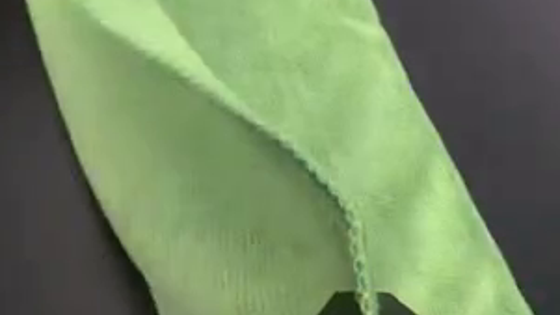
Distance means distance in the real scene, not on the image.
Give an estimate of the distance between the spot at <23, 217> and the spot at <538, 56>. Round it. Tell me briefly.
I get 27 centimetres.
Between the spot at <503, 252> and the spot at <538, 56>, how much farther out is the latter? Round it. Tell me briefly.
I'd say 6 centimetres.
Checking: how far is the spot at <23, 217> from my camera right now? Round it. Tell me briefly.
Roughly 25 centimetres from the viewpoint.
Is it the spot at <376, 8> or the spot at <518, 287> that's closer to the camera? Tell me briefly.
Closer: the spot at <518, 287>
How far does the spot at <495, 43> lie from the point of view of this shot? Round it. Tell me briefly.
Approximately 33 centimetres.
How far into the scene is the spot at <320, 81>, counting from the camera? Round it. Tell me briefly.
Looks like 29 centimetres.
